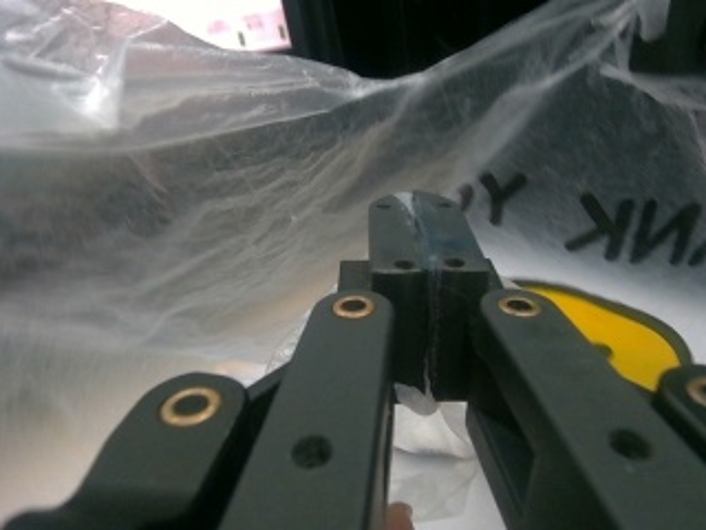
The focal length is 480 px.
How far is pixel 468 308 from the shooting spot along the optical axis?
0.09 metres

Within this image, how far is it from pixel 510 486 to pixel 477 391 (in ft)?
0.06

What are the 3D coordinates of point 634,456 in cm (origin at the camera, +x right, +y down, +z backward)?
(3.3, 2.2, -5.3)

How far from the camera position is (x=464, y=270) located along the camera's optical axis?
0.289ft

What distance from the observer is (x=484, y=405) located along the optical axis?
0.288 feet

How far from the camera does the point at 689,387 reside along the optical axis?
60mm

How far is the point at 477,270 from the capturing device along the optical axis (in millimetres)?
88

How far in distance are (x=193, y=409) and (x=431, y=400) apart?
51mm

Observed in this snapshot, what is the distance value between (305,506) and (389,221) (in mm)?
76

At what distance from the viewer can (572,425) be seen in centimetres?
5.5

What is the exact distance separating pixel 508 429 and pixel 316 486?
4.6cm

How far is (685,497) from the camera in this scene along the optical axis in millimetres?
45

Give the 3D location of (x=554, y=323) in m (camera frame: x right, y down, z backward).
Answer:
(0.032, 0.009, -0.075)

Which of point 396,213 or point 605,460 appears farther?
point 396,213

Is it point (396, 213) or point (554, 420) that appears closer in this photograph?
point (554, 420)

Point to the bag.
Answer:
[190,221]

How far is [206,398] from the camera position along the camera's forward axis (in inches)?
2.57

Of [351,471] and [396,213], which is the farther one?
[396,213]
